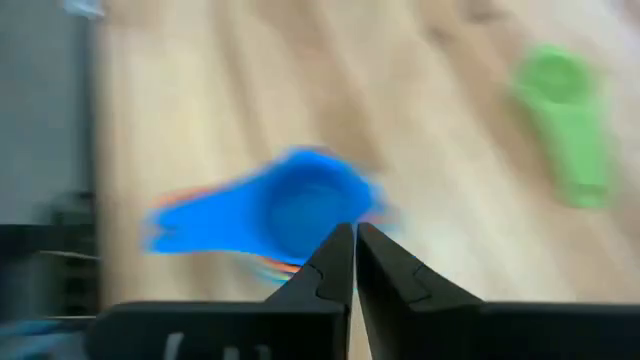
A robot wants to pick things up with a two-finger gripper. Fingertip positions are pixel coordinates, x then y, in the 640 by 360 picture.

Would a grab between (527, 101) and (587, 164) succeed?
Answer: No

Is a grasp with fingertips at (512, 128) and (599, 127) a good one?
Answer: Yes

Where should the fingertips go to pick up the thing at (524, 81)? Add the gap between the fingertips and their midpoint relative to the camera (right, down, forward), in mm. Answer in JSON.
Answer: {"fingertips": [[506, 131], [607, 130]], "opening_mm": 76, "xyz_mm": [184, -41, 253]}

